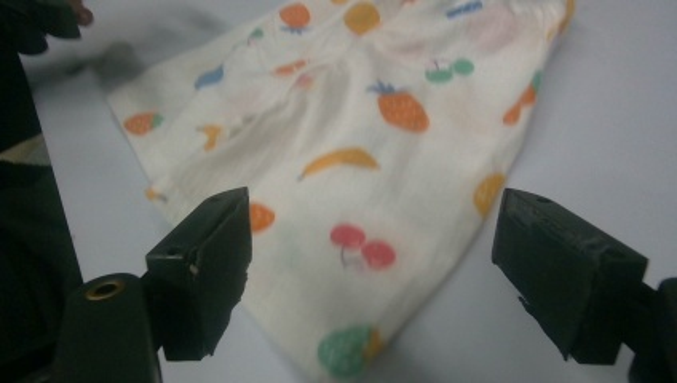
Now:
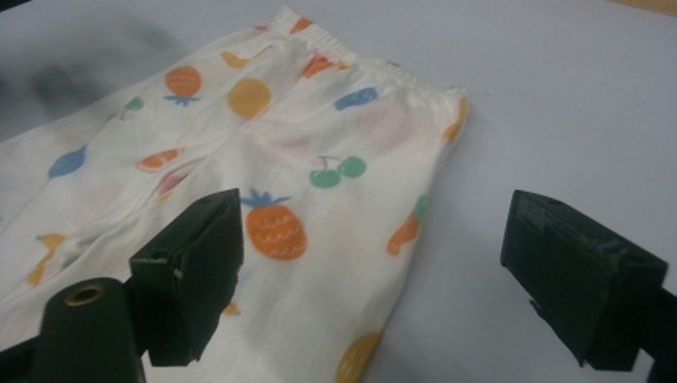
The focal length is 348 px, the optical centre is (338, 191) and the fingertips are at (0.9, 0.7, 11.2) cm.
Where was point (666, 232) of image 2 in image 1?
out of view
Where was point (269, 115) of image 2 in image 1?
[385, 28]
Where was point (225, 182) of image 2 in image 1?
[353, 79]
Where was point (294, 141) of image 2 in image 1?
[409, 46]
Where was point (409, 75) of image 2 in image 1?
out of view
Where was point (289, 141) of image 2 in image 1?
[405, 47]
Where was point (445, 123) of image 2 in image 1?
[549, 24]
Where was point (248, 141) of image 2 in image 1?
[369, 47]
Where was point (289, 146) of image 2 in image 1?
[404, 51]
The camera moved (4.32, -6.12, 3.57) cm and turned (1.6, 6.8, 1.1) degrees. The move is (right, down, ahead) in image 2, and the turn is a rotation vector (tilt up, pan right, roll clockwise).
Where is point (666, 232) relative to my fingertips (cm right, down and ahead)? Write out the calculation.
In image 1: out of view, so can't triangulate
Depth by eye ≈ 15.2 cm
Right of the camera ≈ 14.5 cm
Down from the camera ≈ 1.8 cm
From the fingertips = (right, down, depth) - fingertips = (14.5, 1.8, 15.2) - (0.9, 0.7, 11.2) = (13.6, 1.1, 4.0) cm
Between the fingers? no
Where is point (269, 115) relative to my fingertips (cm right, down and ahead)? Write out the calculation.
In image 1: (385, 28)
Lens distortion: small
With the camera's turn undone = (385, 28) rotated by (-1.6, -6.8, -1.1) degrees = (340, 41)
Disparity in y = 41 - 115 = -74 px
Pixels from centre = 41 - 191 = -150 px
Depth = (focal length × move down - pixels from centre × move ahead) / disparity = (348 × (-6.12) - (-150) × 3.57) / (-74) = (-2129.76 - (-535.5)) / (-74) = -1594.26 / (-74) = 21.5 cm
Right of the camera = (x - centre x) × depth / focal length = (269 - 338) × 21.5 / 348 = -4.3 cm
Down from the camera = (y - centre y) × depth / focal length = (115 - 191) × 21.5 / 348 = -4.7 cm
From the fingertips = (right, down, depth) - fingertips = (-4.3, -4.7, 21.5) - (0.9, 0.7, 11.2) = (-5.2, -5.4, 10.3) cm
Between the fingers? no
